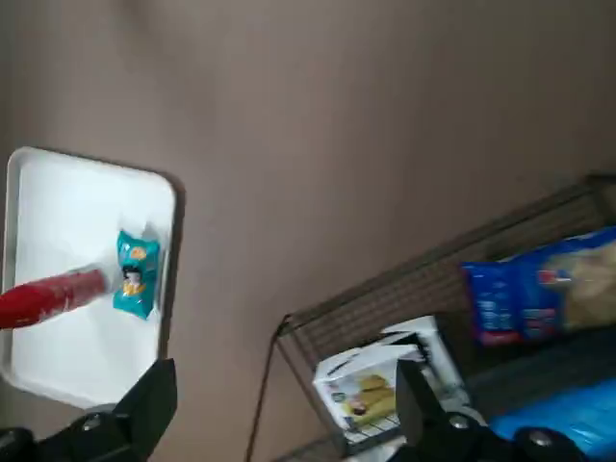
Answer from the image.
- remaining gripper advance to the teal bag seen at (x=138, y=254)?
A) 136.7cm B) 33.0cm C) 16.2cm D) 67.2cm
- B
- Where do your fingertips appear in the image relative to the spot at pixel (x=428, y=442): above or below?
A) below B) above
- B
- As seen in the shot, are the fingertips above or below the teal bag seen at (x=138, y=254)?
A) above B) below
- B
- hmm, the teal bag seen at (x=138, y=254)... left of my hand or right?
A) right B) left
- B
